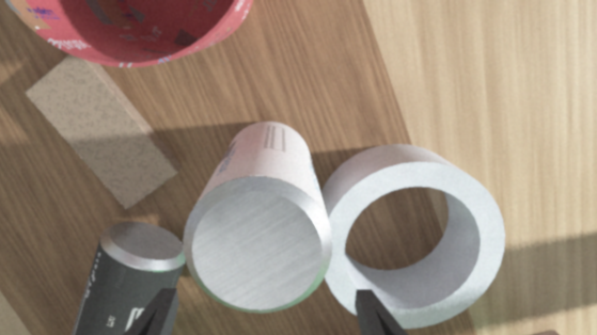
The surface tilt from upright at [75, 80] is 90 degrees.
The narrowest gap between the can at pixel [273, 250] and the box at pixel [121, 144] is 2.9 cm.
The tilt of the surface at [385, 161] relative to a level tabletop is 90 degrees.
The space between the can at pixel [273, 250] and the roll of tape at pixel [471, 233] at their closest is 1.3 cm.
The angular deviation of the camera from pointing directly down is 15 degrees.
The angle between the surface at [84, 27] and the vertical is 4 degrees.
